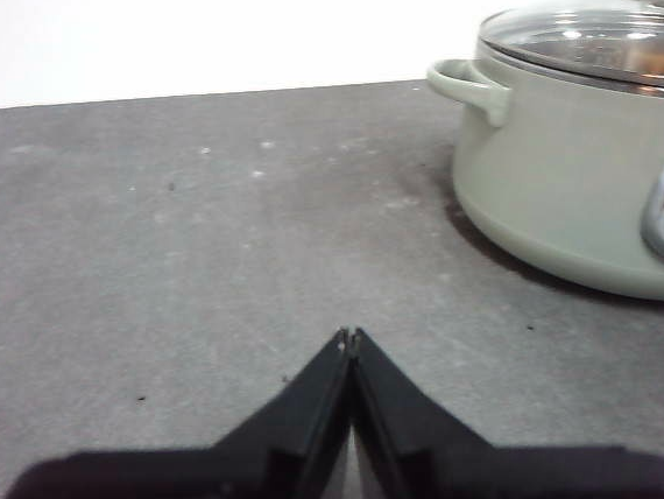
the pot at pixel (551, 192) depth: 30 cm
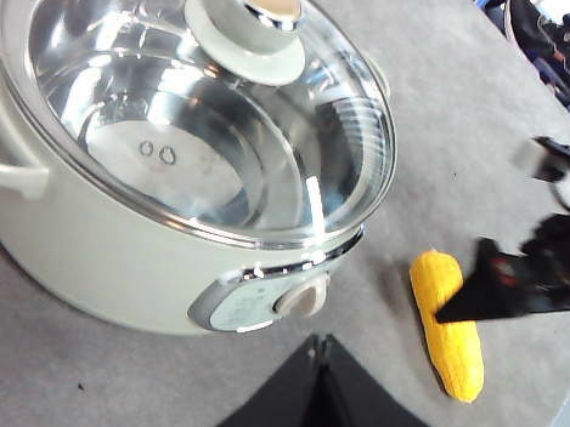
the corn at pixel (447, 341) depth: 45 cm
